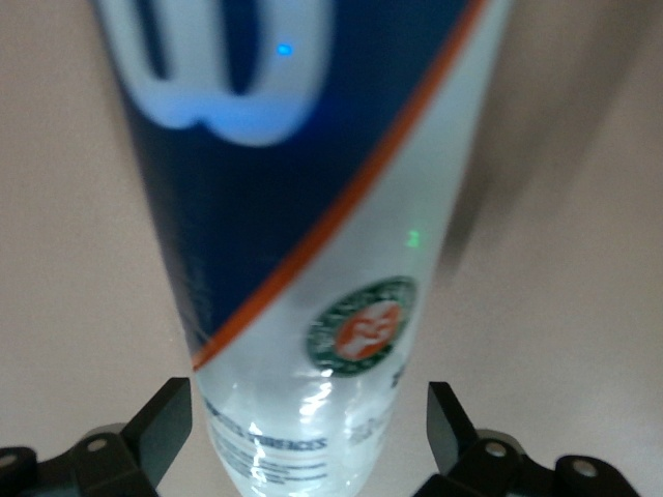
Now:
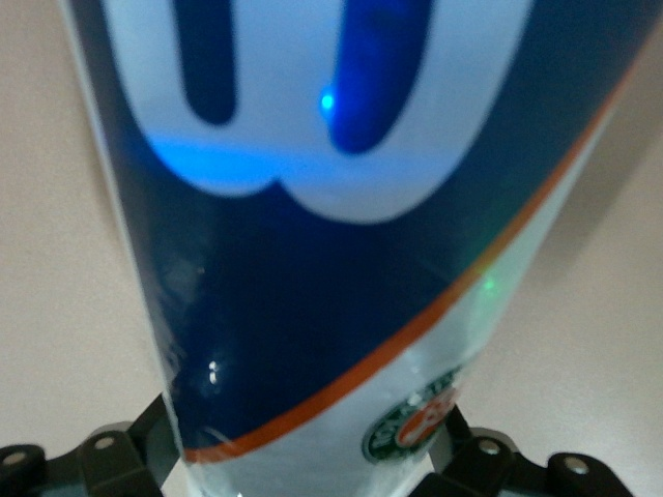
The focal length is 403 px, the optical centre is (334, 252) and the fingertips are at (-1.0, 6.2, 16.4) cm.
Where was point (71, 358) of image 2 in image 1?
[115, 330]
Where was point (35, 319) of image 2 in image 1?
[84, 295]
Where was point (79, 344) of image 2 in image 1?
[121, 317]
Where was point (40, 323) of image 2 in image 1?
[88, 299]
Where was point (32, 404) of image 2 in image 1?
[82, 377]
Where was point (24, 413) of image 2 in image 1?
[77, 387]
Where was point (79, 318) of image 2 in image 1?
[120, 292]
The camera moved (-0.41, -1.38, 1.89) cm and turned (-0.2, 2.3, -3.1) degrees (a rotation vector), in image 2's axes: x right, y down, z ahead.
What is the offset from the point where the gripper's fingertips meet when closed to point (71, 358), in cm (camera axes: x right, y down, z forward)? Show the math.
Match in image 1: (115, 330)
Lens distortion: small
Corrected for the turn = (115, 330) rotated by (0.2, -2.3, 3.1) degrees = (90, 318)
Parallax in y = 318 - 358 = -40 px
Pixels from centre = 318 - 252 = 66 px
Depth = (focal length · move down - pixels from centre · move ahead) / parallax = (403 · (-1.38) - 66 · 1.89) / (-40) = (-556.14 - 124.74) / (-40) = -680.88 / (-40) = 17.0 cm
Right of the camera = (x - centre x) · depth / focal length = (71 - 334) · 17.0 / 403 = -11.1 cm
Down from the camera = (y - centre y) · depth / focal length = (358 - 252) · 17.0 / 403 = 4.5 cm
From the fingertips = (right, down, depth) - fingertips = (-11.1, 4.5, 17.0) - (-1.0, 6.2, 16.4) = (-10.1, -1.7, 0.6) cm
Between the fingers? no
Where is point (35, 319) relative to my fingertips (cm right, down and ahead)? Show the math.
Match in image 1: (84, 295)
Lens distortion: small
Corrected for the turn = (84, 295) rotated by (0.2, -2.3, 3.1) degrees = (59, 280)
Parallax in y = 280 - 319 = -39 px
Pixels from centre = 280 - 252 = 28 px
Depth = (focal length · move down - pixels from centre · move ahead) / parallax = (403 · (-1.38) - 28 · 1.89) / (-39) = (-556.14 - 52.92) / (-39) = -609.06 / (-39) = 15.6 cm
Right of the camera = (x - centre x) · depth / focal length = (35 - 334) · 15.6 / 403 = -11.6 cm
Down from the camera = (y - centre y) · depth / focal length = (319 - 252) · 15.6 / 403 = 2.6 cm
From the fingertips = (right, down, depth) - fingertips = (-11.6, 2.6, 15.6) - (-1.0, 6.2, 16.4) = (-10.6, -3.6, -0.8) cm
Between the fingers? no
